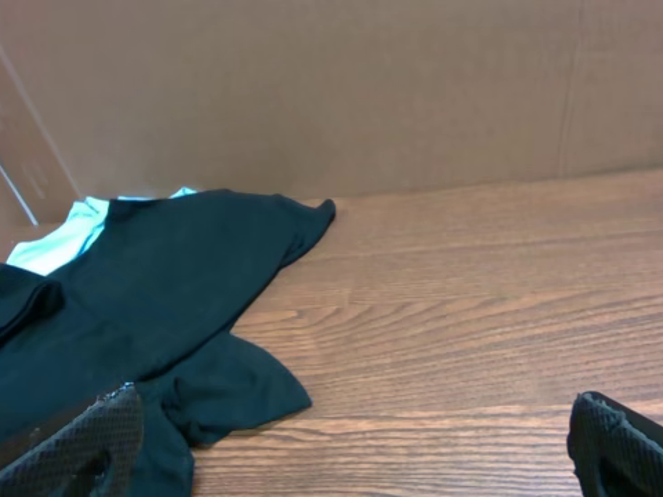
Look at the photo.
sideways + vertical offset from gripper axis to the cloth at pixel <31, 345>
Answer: The gripper should go 10.1 inches left and 5.8 inches down.
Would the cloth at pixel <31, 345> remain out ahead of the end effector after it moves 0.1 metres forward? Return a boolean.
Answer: True
